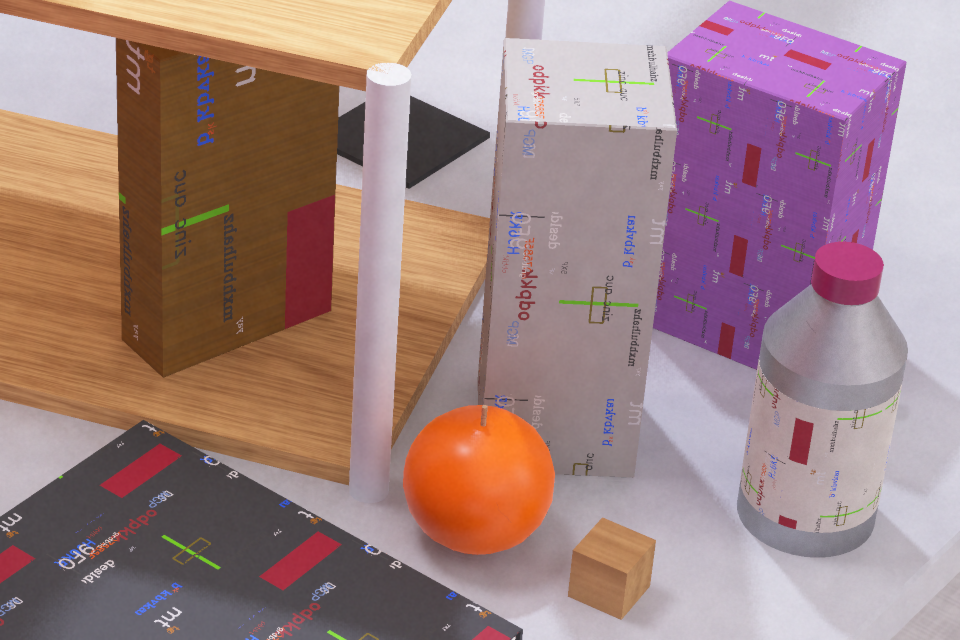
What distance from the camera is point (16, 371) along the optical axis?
1273mm

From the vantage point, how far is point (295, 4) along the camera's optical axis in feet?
3.760

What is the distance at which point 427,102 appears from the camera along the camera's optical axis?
59.78 inches

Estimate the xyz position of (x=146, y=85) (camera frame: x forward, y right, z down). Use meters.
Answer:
(1.190, -0.149, -0.105)

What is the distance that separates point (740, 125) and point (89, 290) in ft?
1.101

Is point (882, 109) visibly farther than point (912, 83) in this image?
No

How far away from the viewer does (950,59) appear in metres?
1.596

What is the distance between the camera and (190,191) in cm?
122.5

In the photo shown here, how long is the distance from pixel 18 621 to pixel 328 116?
289 millimetres

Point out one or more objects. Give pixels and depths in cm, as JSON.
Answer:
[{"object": "box", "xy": [220, 203], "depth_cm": 124.1}, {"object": "block", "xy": [611, 568], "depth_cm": 116.0}]

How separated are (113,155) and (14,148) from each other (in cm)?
5.3

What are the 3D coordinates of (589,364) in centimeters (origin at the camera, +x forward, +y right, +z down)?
(121.4, 5.0, 2.0)

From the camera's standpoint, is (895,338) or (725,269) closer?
(895,338)

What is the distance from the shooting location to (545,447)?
1190 mm

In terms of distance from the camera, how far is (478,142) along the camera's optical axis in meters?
1.483

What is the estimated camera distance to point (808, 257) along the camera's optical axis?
127.7cm

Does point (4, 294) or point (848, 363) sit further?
point (4, 294)

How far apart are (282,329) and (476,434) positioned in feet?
0.575
